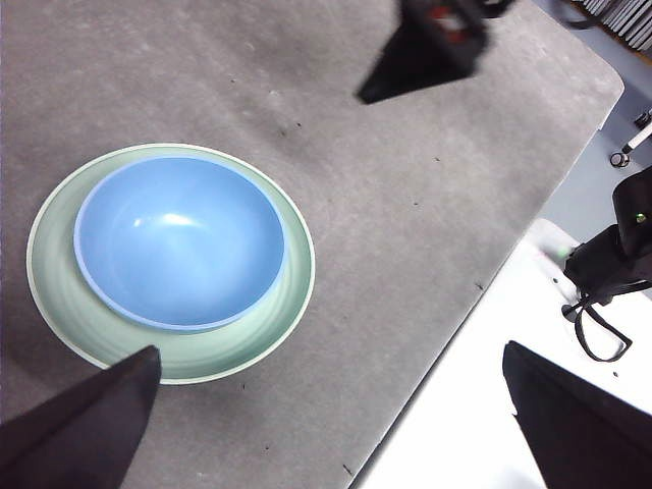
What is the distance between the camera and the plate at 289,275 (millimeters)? 378 mm.
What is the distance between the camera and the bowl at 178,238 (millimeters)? 367 mm.
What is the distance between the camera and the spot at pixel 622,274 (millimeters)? 459 mm.
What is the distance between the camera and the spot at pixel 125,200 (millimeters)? 344 mm.
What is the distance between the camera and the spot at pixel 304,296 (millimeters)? 363 mm.
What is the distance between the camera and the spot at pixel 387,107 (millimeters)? 557 mm.
